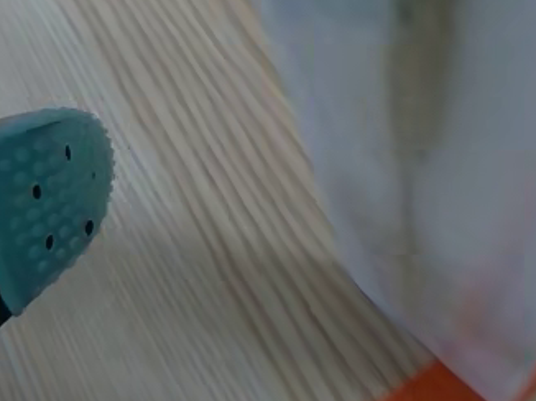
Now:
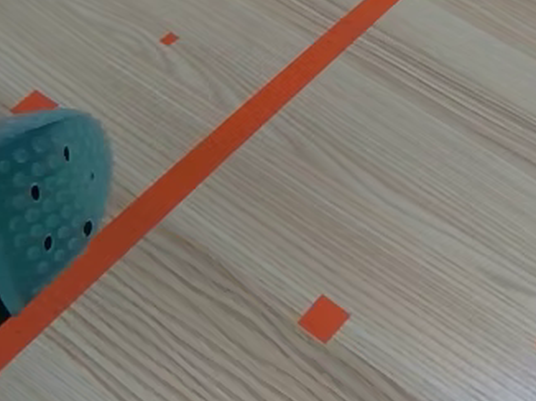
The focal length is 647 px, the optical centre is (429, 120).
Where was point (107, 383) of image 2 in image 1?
out of view
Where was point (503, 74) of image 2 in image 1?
out of view
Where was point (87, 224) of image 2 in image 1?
on the gripper
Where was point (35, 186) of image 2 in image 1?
on the gripper
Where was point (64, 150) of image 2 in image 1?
on the gripper
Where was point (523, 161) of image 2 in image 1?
out of view
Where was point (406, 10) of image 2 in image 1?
out of view
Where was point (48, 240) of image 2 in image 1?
on the gripper
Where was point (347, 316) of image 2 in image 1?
out of view
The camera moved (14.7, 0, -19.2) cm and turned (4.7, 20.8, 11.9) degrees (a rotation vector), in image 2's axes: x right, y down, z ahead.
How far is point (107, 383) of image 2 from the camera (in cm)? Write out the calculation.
In image 1: out of view, so can't triangulate
Depth ≈ 29.4 cm
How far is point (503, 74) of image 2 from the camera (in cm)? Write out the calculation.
In image 1: out of view, so can't triangulate
Depth ≈ 45.2 cm
